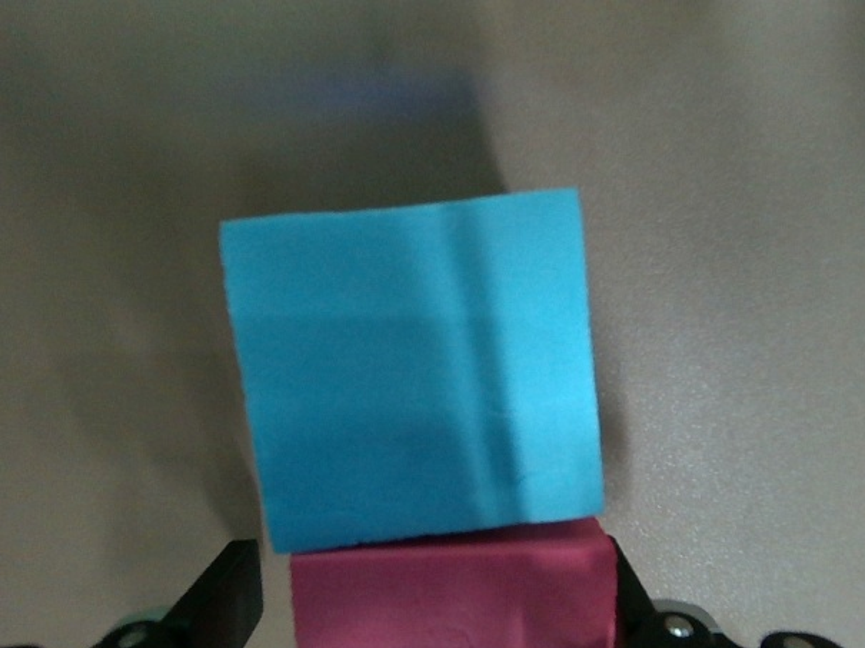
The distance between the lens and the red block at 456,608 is 0.102 metres.
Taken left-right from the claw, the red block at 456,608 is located 0.009 metres right.
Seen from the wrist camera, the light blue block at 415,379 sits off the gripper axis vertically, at 0.062 metres up.
